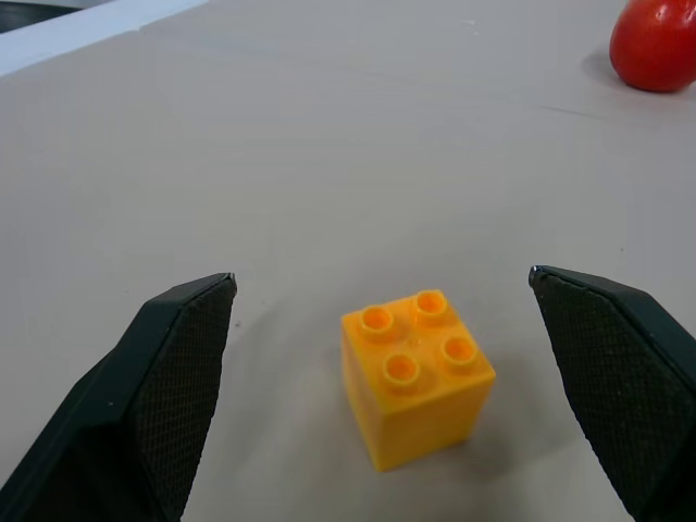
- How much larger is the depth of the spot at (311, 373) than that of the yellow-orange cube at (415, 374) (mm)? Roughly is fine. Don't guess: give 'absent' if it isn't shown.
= 33
